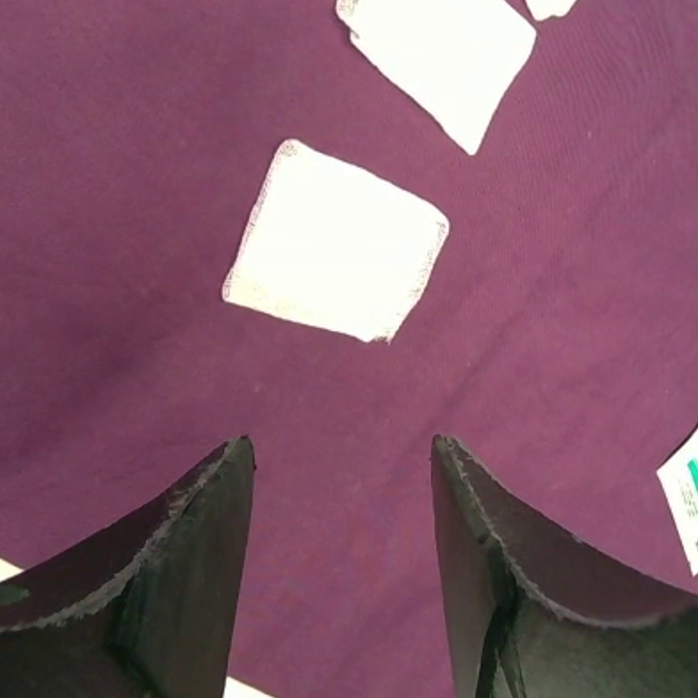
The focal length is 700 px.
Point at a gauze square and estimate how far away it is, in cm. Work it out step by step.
Position in the image: (335, 241)
Edge pixels: (307, 325), (369, 174)
Apparent span = sqrt((369 - 307)**2 + (325 - 174)**2) = 163 px
Actual span ~ 5.2 cm
Depth = focal length * actual span / apparent span = 700 * 5.2 / 163 = 22.3 cm
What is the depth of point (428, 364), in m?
0.254
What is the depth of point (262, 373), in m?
0.216
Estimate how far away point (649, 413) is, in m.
0.342
